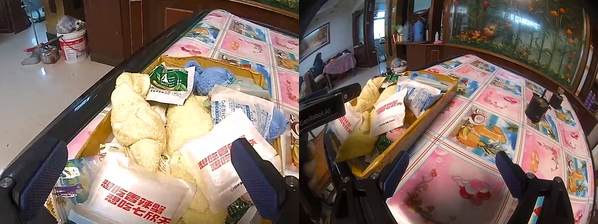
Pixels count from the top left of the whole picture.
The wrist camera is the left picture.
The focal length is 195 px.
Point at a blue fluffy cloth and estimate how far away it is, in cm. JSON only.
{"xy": [212, 79], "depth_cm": 25.9}
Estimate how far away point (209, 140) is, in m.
0.17
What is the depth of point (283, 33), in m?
0.59
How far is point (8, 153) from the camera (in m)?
0.99
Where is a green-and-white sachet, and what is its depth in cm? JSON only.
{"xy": [170, 81], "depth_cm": 24.0}
